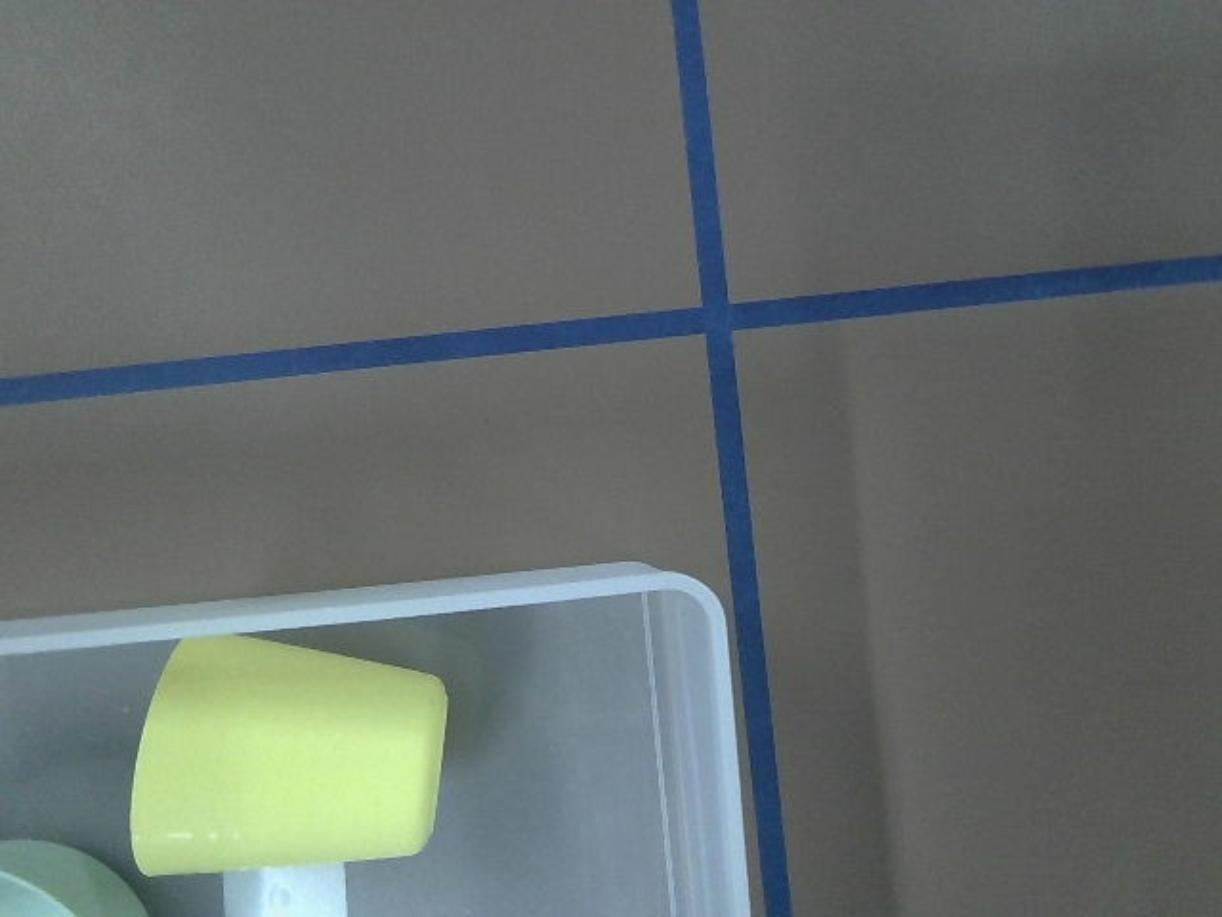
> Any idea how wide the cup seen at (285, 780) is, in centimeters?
8.8 centimeters
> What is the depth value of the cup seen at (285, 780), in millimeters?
265 millimeters
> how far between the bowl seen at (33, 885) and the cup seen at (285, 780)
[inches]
4.6 inches
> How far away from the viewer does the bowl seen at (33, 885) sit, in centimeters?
30.0 centimeters
